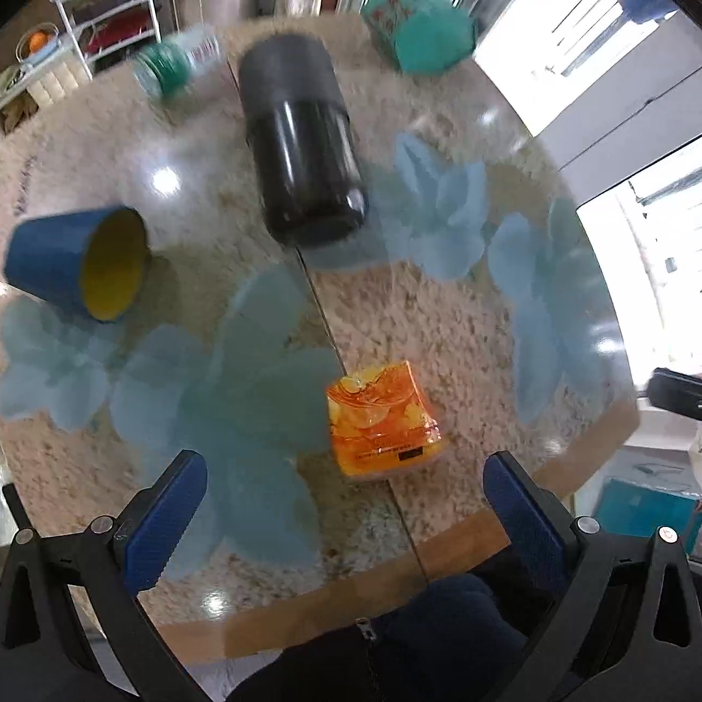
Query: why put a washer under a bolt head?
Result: It spreads the clamping load and protects the surface underneath.
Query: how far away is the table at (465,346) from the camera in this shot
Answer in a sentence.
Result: The range from the camera to the table at (465,346) is 24.1cm.
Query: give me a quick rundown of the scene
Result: A two-jaw gripper with blue pads is over a speckled, stone-look tabletop with pale blue flower shapes on it. An orange packet sits between the jaws, with a black bottle-like container, a blue cup with a yellow inside and a clear and green bottle further back. There's a white rack at the top left and bright light coming in on the right.
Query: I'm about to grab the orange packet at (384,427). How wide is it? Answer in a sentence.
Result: The orange packet at (384,427) has a width of 5.5cm.
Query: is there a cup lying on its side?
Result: Yes, a cup is tipped over on its side at the left.
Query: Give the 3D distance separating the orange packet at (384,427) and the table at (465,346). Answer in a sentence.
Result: The Euclidean distance from the orange packet at (384,427) to the table at (465,346) measures 11.3cm.
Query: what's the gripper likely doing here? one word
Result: Grasping
